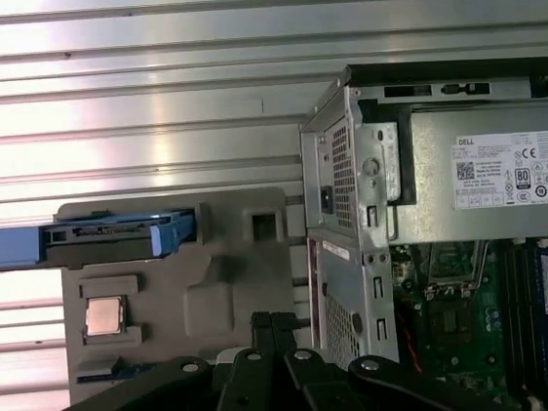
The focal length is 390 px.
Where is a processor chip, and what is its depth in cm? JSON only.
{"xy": [103, 315], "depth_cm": 35.4}
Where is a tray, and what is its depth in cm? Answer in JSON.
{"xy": [228, 274], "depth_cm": 36.8}
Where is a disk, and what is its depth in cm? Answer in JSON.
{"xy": [97, 234], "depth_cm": 22.1}
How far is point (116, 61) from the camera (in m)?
0.383
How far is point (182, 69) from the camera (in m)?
0.383
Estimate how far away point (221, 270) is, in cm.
36.8
